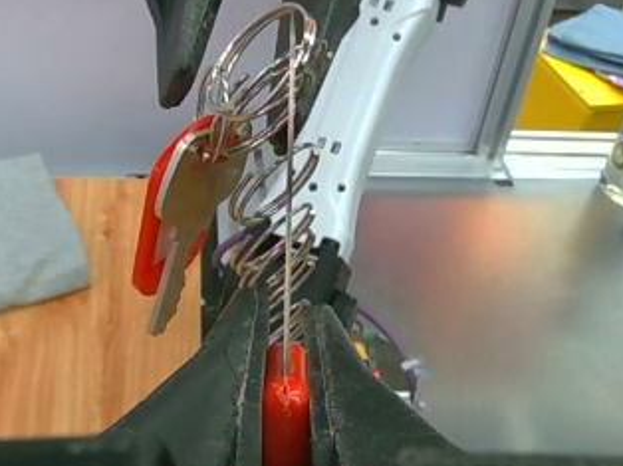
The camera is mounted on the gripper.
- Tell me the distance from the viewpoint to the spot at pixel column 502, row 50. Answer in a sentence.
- In this image, the depth of the spot at pixel column 502, row 50 is roughly 781 mm.
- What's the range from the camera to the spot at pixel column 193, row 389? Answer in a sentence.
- The camera sees the spot at pixel column 193, row 389 at a depth of 97 mm.
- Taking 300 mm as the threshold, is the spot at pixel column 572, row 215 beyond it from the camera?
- Yes.
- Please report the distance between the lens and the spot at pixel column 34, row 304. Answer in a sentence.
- The camera depth at the spot at pixel column 34, row 304 is 632 mm.
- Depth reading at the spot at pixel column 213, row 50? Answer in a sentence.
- The spot at pixel column 213, row 50 sits 751 mm from the camera.
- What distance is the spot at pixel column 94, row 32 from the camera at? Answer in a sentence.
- From the viewpoint of this photo, the spot at pixel column 94, row 32 is 719 mm away.
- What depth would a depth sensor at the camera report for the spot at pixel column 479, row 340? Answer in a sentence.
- The distance between the camera and the spot at pixel column 479, row 340 comes out to 662 mm.
